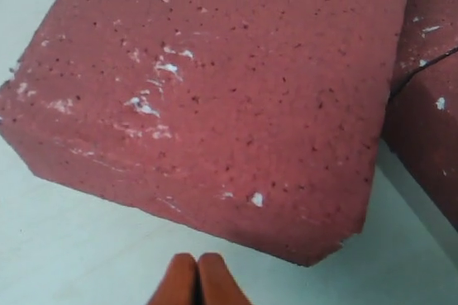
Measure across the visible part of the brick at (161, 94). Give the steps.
True size ≈ 12.1 cm
Edge pixels: (19, 67), (379, 136)
Apparent size = sqrt((379 - 19)^2 + (136 - 67)^2) = 367 px
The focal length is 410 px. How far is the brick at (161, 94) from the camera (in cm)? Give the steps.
Distance = focal length * true size / apparent size = 410 * 12.1 / 367 = 13.5 cm
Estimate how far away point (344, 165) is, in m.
0.125
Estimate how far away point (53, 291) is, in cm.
20.4
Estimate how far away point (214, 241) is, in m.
0.216
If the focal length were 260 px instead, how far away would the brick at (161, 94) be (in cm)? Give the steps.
Distance = focal length * true size / apparent size = 260 * 12.1 / 367 = 8.6 cm
